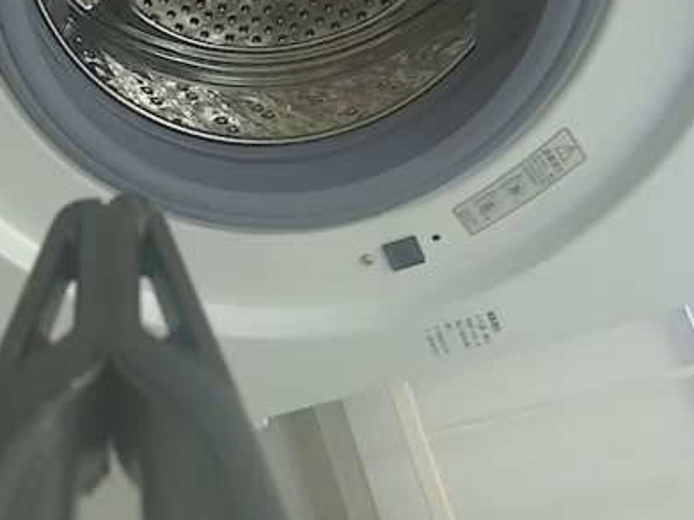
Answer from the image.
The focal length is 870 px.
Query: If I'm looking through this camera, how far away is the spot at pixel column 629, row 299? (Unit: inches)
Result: Measured from the camera, the spot at pixel column 629, row 299 is 23in away.
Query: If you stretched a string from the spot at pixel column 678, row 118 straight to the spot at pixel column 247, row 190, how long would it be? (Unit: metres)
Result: Going straight from the spot at pixel column 678, row 118 to the spot at pixel column 247, row 190 covers 0.25m.
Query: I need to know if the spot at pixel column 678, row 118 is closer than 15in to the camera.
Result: No
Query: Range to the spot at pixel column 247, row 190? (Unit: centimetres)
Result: The distance between the lens and the spot at pixel column 247, row 190 is 56cm.
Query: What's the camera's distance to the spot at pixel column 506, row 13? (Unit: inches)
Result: The spot at pixel column 506, row 13 appears at a camera distance of 20in.
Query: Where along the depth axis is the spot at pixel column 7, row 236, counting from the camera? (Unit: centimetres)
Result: Measured from the camera, the spot at pixel column 7, row 236 is 54cm away.
